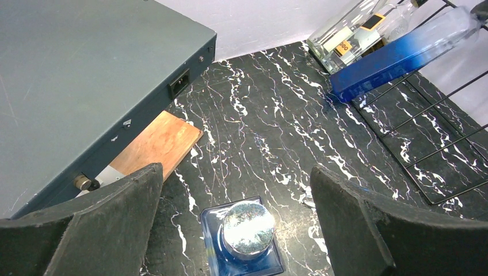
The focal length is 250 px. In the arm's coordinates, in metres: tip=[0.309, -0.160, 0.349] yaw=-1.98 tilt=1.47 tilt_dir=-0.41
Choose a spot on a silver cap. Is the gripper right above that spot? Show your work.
Silver cap: pixel (248, 224)
Going straight down, the gripper lands at: (226, 259)
Offset right in the image ≈ 0.010 m
Offset up in the image ≈ -0.025 m, after correcting for the viewing angle (in raw pixels, the point is above the landing spot)
Image right, in the arm's axes = (cos(yaw), sin(yaw)) = (cos(-1.98), sin(-1.98)) = (-0.398, -0.917)
Image up, in the arm's axes = (-sin(yaw), cos(yaw)) = (0.917, -0.398)
Move = offset right * image right + offset up * image up = 0.010 * (-0.398, -0.917) + (-0.025) * (0.917, -0.398) = (-0.027, 0.001) m
Goal = tip + move = (0.309, -0.160) + (-0.027, 0.001) = (0.282, -0.159) m
Distance to move = sqrt((-0.027)^2 + 0.001^2) = 0.027 m
Lined up (within 0.02 m)? 0.027 >= 0.02, so no
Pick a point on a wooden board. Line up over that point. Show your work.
Wooden board: pixel (165, 141)
Going straight down, the gripper lands at: (226, 259)
Offset right in the image ≈ -0.138 m
Offset up in the image ≈ 0.228 m
Image right, in the arm's axes = (cos(yaw), sin(yaw)) = (cos(-1.98), sin(-1.98)) = (-0.398, -0.917)
Image up, in the arm's axes = (-sin(yaw), cos(yaw)) = (0.917, -0.398)
Move = offset right * image right + offset up * image up = -0.138 * (-0.398, -0.917) + 0.228 * (0.917, -0.398) = (0.264, 0.036) m
Goal = tip + move = (0.309, -0.160) + (0.264, 0.036) = (0.573, -0.124) m
Distance to move = sqrt(0.264^2 + 0.036^2) = 0.266 m
Lined up before moving (within 0.02 m)? 0.266 >= 0.02, so no
